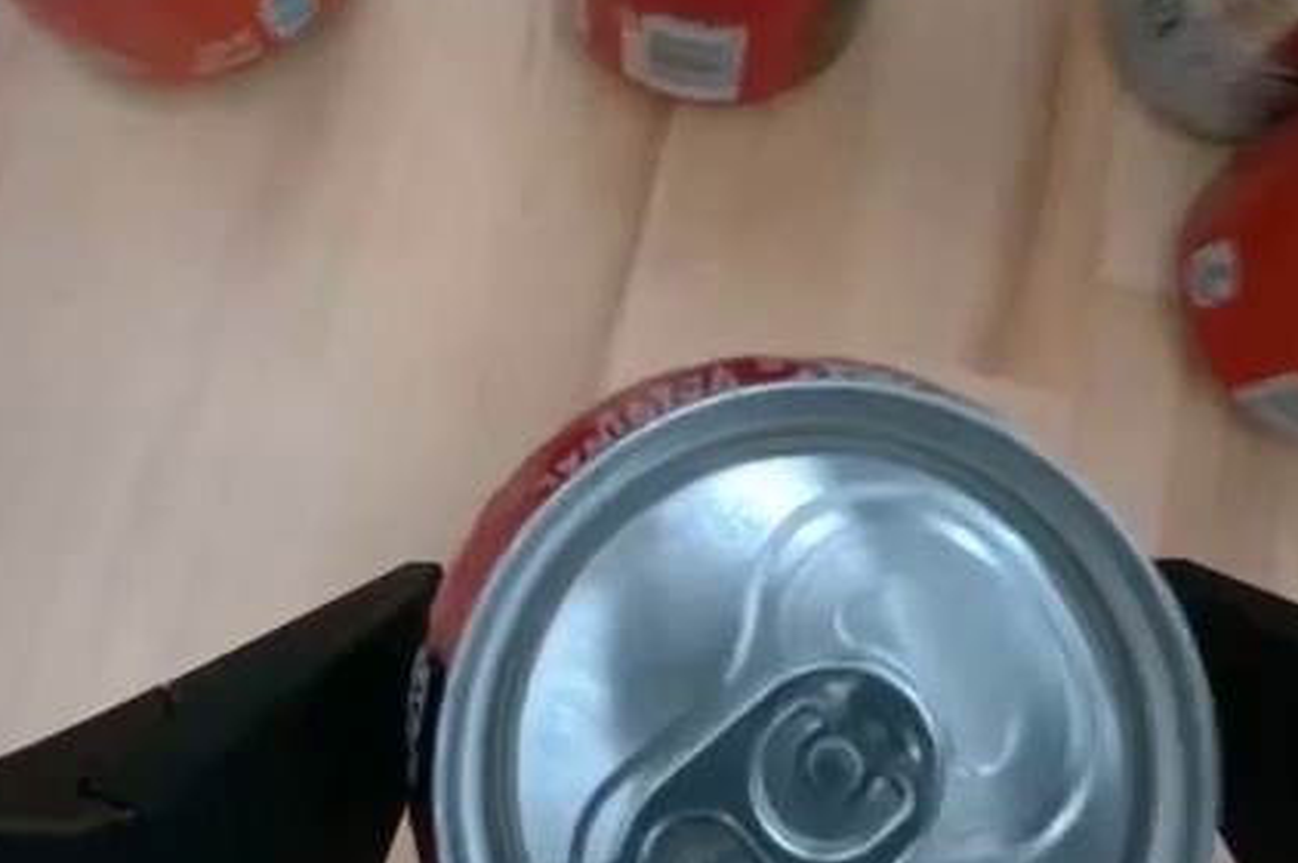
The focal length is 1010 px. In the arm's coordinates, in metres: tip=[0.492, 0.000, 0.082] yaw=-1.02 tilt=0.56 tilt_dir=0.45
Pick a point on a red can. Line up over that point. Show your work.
Red can: at (809, 682)
Going straight down, the gripper lands at: (807, 598)
Error right in the picture ≈ -0.003 m
Error up in the picture ≈ -0.007 m
Picture right, in the arm's axes = (cos(yaw), sin(yaw)) = (cos(-1.02), sin(-1.02)) = (0.523, -0.852)
Picture up, in the arm's axes = (-sin(yaw), cos(yaw)) = (0.852, 0.523)
Move = error right × picture right + error up × picture up = -0.003 × (0.523, -0.852) + (-0.007) × (0.852, 0.523) = (-0.008, -0.001) m
New position = tip + move = (0.492, 0.000) + (-0.008, -0.001) = (0.484, -0.001) m
Length of the move = √((-0.008)² + (-0.001)²) = 0.008 m
Lined up already (within 0.02 m)? 0.008 < 0.02, so yes
